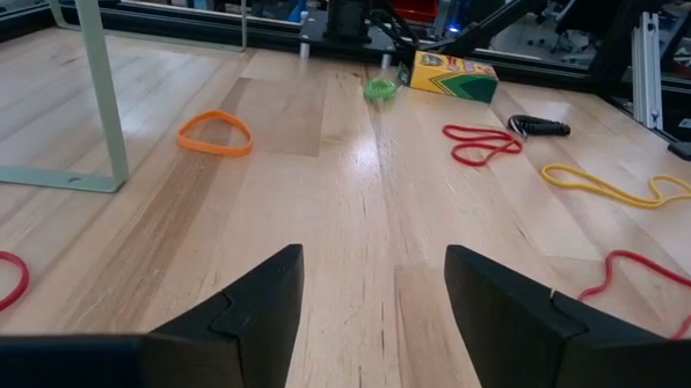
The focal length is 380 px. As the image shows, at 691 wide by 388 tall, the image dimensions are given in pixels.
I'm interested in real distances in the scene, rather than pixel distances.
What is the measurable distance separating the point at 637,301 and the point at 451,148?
0.170 m

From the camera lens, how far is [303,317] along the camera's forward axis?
0.165m

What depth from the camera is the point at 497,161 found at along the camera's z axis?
1.033 feet

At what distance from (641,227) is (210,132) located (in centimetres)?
32.2

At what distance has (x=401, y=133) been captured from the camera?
0.335 meters

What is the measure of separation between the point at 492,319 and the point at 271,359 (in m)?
0.047

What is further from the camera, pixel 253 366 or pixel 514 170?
pixel 514 170

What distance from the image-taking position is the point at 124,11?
0.487 metres

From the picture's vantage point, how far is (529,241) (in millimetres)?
232

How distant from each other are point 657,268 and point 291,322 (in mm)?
242

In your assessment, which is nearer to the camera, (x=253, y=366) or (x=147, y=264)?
(x=253, y=366)

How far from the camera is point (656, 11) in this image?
18.35 inches

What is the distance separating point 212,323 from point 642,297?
0.775ft

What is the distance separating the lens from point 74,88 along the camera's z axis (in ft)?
1.060

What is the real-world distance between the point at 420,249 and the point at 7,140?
0.908ft

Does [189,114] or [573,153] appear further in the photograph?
[573,153]

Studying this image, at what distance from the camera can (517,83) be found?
1.688 feet

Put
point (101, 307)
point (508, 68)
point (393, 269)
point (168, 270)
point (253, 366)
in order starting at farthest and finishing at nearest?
point (508, 68) → point (393, 269) → point (168, 270) → point (101, 307) → point (253, 366)

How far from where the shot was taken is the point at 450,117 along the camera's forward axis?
0.382 metres

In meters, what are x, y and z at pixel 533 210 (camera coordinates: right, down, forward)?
(0.131, 0.011, 0.261)

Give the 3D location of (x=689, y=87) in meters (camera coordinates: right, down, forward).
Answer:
(0.500, -0.155, 0.546)

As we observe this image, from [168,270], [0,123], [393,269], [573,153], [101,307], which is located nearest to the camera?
[101,307]

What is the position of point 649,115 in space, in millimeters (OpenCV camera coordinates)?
(363, -94, 446)
